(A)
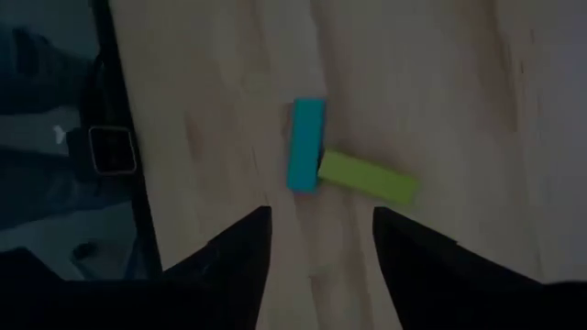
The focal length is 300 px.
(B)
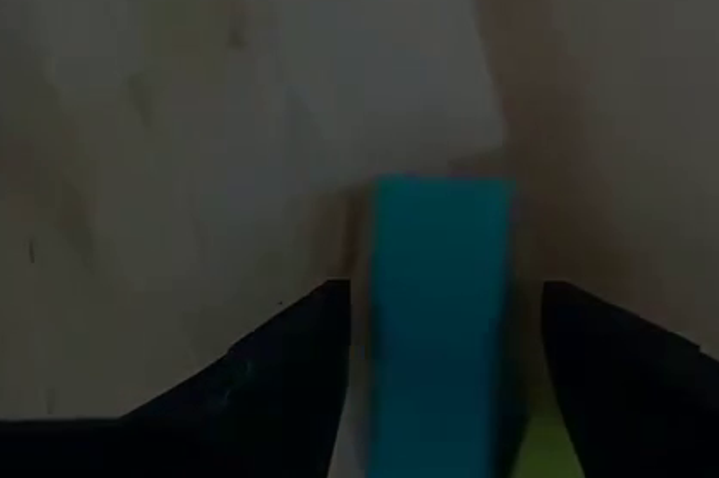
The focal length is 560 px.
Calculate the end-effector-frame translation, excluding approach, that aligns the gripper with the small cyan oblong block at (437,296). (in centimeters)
left: 0.3 and up: 0.7
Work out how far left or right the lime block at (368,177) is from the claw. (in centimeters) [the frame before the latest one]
right: 4.8
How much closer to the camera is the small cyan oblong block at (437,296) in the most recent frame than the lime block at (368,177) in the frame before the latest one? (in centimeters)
14.6
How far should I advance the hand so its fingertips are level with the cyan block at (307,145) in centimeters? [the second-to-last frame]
14.4
